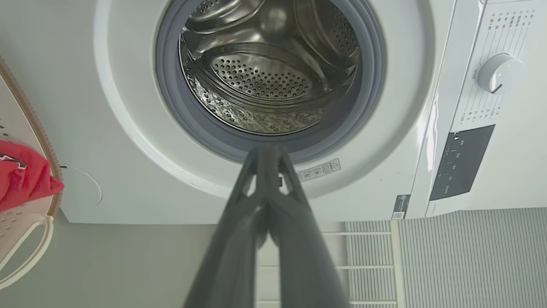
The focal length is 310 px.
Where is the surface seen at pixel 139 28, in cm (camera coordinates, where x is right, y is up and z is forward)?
(-19.3, 17.9, 43.2)

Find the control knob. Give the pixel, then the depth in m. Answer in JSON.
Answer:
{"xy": [497, 73], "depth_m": 0.420}

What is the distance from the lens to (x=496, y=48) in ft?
1.361

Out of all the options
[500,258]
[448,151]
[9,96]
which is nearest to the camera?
[9,96]

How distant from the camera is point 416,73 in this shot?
44.7 centimetres

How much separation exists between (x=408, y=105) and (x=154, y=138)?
0.430m

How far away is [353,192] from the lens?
0.573 metres

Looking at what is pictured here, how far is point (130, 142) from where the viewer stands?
532 millimetres

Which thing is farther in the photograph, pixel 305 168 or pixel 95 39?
pixel 305 168

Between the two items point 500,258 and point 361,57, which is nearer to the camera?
point 361,57

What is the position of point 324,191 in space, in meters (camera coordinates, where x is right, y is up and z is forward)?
(0.096, -0.071, 0.583)

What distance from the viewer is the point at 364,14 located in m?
0.405

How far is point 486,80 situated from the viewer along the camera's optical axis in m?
0.431

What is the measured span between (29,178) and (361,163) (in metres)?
0.521

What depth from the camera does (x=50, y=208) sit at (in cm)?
48.1

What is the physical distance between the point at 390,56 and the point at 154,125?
39.7cm

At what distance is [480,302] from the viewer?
4.858ft

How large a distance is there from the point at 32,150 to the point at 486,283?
182.0 centimetres
